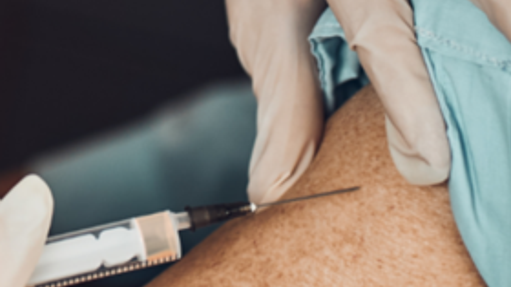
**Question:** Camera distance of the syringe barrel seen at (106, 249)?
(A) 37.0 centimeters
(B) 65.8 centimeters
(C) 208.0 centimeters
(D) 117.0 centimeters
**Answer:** (A)

